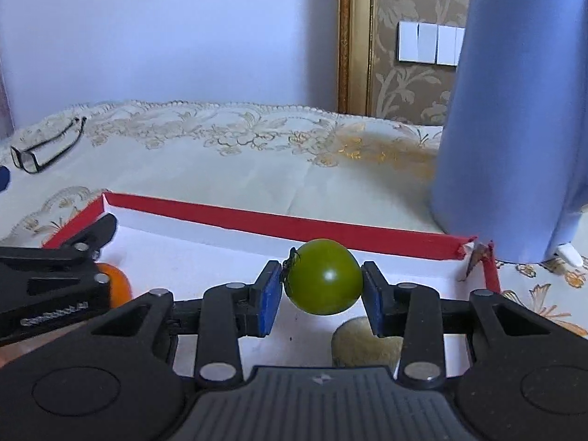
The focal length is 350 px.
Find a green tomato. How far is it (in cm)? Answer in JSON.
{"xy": [324, 276], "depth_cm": 12.5}
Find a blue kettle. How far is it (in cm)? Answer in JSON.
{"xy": [534, 118], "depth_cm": 20.0}
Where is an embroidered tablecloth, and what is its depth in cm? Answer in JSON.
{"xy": [241, 165], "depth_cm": 38.9}
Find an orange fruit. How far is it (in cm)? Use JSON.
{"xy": [117, 286], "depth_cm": 18.8}
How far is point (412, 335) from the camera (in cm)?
6.9
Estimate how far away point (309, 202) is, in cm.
32.4
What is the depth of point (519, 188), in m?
0.223
